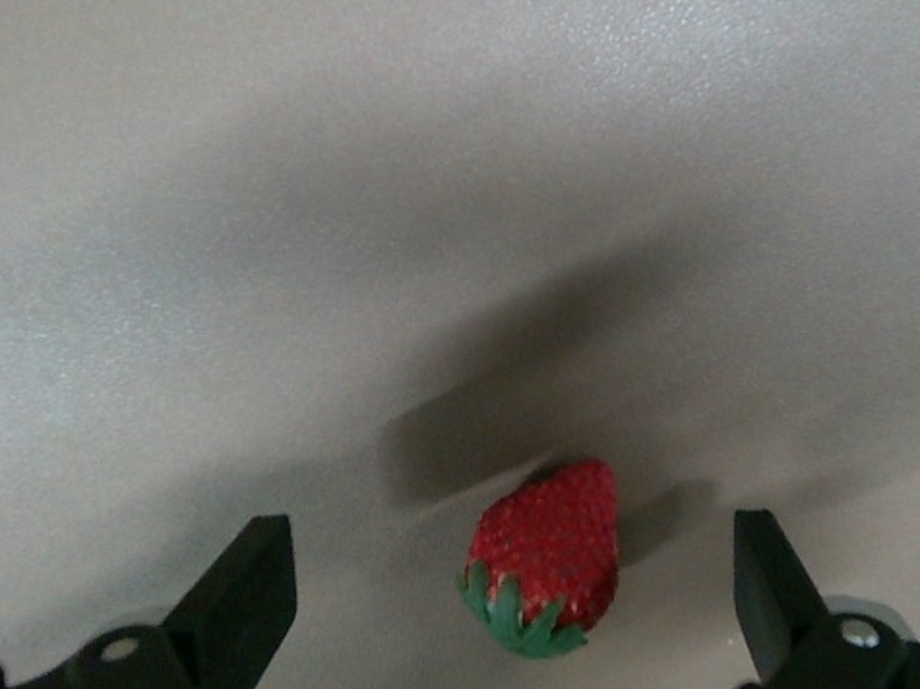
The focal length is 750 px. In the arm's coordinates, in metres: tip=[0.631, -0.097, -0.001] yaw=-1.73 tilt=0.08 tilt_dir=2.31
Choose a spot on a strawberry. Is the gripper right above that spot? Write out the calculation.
Strawberry: pixel (541, 577)
Going straight down, the gripper lands at: (515, 525)
Error right in the picture ≈ 0.007 m
Error up in the picture ≈ -0.001 m
Picture right, in the arm's axes = (cos(yaw), sin(yaw)) = (cos(-1.73), sin(-1.73)) = (-0.159, -0.987)
Picture up, in the arm's axes = (-sin(yaw), cos(yaw)) = (0.987, -0.159)
Move = error right · picture right + error up · picture up = 0.007 · (-0.159, -0.987) + (-0.001) · (0.987, -0.159) = (-0.002, -0.007) m
New position = tip + move = (0.631, -0.097) + (-0.002, -0.007) = (0.629, -0.104) m
Distance to move = √((-0.002)² + (-0.007)²) = 0.007 m
Lined up (within 0.02 m)? 0.007 < 0.02, so yes
